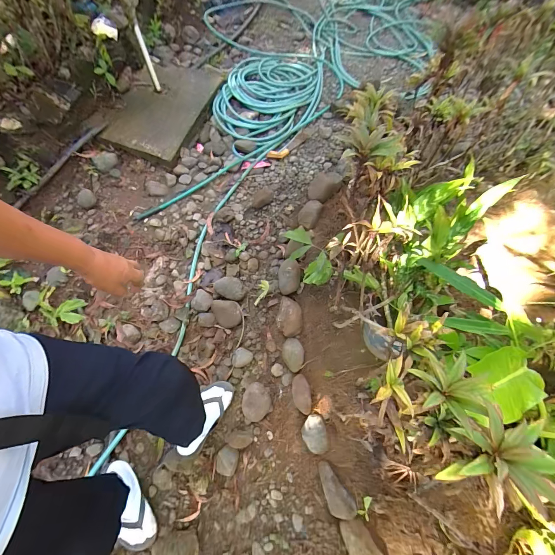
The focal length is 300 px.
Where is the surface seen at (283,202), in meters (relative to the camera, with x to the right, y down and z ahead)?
(0.025, -0.337, 1.336)

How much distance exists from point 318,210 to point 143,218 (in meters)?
0.735

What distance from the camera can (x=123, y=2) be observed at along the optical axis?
1.283 m

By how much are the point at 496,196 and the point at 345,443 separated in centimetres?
77.6

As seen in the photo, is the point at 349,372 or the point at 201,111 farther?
the point at 201,111

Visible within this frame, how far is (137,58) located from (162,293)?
116.2 centimetres

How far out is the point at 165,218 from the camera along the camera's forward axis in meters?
1.257

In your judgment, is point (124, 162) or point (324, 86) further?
point (324, 86)

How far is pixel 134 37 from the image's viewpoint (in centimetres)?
134.7

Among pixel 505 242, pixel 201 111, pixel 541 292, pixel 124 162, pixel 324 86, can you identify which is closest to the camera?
pixel 541 292

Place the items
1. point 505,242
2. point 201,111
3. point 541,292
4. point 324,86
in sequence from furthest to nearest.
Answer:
1. point 324,86
2. point 201,111
3. point 505,242
4. point 541,292

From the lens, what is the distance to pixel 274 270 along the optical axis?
3.874 ft

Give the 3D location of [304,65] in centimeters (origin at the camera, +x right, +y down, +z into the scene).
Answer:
(16.5, -127.8, 179.2)

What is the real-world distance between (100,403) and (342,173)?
128.8cm

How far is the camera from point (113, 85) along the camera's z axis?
56.47 inches

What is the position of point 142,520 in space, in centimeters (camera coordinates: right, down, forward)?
(-38.1, 68.6, 84.1)

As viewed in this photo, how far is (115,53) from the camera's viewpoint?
1.432 m

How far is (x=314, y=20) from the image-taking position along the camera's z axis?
225.1cm

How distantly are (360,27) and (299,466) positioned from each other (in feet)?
9.339

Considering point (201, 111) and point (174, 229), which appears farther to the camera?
point (201, 111)

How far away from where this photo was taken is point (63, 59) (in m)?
1.271

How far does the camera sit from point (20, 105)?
1.186 meters

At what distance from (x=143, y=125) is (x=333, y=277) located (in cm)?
121.0
